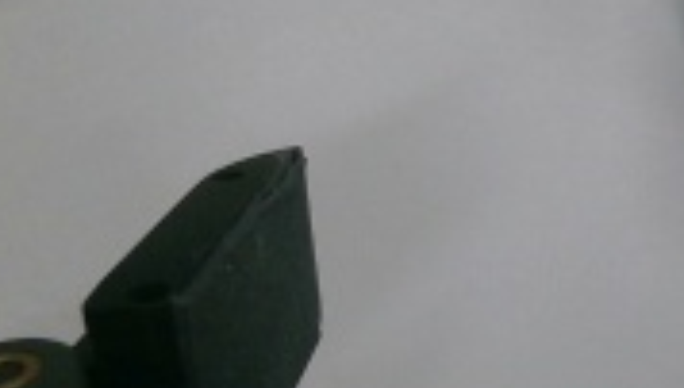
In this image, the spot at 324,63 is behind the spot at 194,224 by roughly 108 millimetres.
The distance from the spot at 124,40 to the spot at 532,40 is 99 millimetres.
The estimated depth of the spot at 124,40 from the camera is 191 millimetres.
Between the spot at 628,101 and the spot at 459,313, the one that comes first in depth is the spot at 459,313.
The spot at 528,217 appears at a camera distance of 193 millimetres.
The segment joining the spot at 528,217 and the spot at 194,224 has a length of 118 millimetres.
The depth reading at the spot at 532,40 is 217 millimetres.
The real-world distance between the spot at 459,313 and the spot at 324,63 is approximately 66 millimetres.
